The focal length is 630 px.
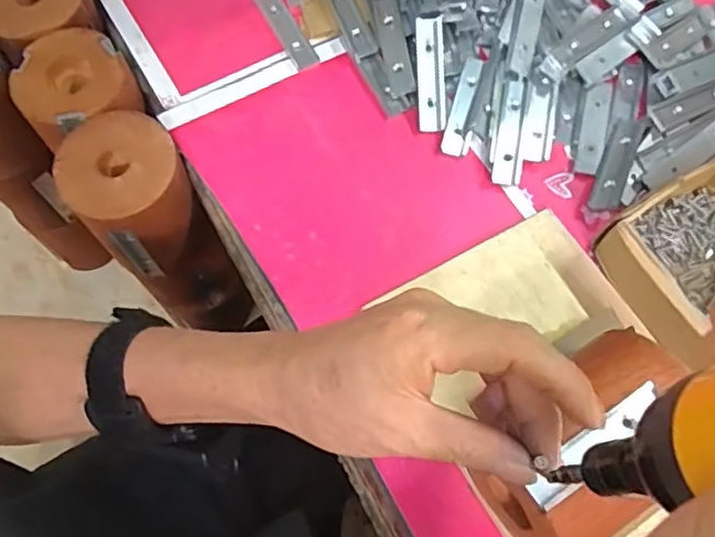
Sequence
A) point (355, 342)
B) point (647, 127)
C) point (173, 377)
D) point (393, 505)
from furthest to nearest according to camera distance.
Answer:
1. point (647, 127)
2. point (393, 505)
3. point (173, 377)
4. point (355, 342)

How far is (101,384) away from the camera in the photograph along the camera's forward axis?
11.94 inches

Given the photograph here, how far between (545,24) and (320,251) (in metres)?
0.24

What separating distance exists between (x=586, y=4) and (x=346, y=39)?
0.18 m

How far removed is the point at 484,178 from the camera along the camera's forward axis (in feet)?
1.45

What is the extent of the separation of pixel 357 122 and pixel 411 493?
0.841 feet

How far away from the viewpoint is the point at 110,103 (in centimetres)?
42.1

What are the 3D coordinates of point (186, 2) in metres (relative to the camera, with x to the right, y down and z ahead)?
(-0.135, -0.209, 0.502)

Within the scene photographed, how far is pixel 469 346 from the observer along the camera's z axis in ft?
0.77

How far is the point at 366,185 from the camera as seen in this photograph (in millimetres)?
438

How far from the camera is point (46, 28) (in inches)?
17.47

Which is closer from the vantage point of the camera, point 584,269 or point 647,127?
point 584,269

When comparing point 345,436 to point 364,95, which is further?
point 364,95

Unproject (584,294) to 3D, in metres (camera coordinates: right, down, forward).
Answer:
(0.143, 0.017, 0.404)

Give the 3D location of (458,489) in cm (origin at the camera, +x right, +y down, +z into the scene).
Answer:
(5.8, 12.6, 35.4)

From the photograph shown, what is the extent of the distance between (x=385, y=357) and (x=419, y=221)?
19.6 centimetres

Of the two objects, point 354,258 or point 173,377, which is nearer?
point 173,377

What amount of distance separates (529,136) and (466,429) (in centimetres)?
26.1

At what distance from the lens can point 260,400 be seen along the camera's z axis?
10.81 inches

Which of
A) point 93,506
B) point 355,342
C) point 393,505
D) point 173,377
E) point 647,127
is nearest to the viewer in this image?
point 355,342

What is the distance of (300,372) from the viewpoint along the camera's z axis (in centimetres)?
26.5

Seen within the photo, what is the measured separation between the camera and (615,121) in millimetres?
459

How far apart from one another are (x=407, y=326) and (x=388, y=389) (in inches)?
1.05
